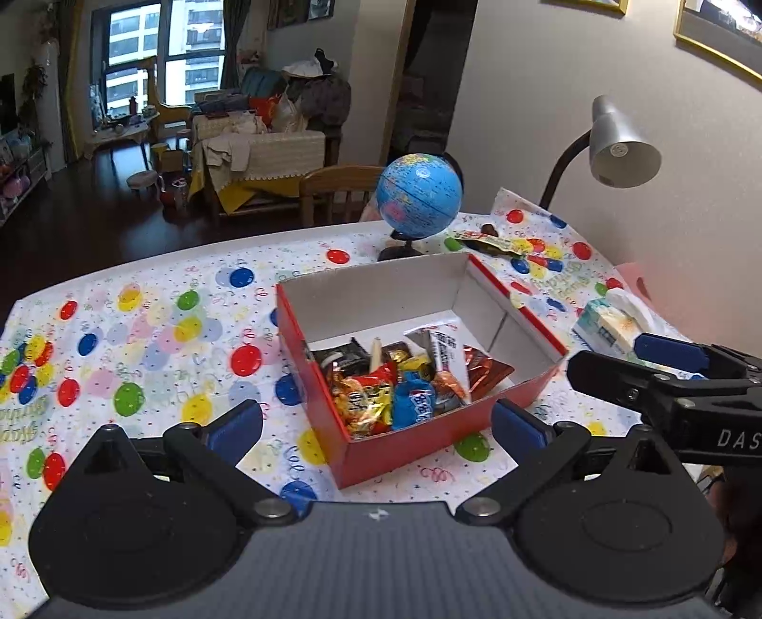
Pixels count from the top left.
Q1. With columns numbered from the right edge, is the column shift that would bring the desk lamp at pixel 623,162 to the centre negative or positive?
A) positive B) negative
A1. A

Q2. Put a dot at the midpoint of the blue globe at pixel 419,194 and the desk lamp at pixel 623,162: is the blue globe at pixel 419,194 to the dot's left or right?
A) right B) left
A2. B

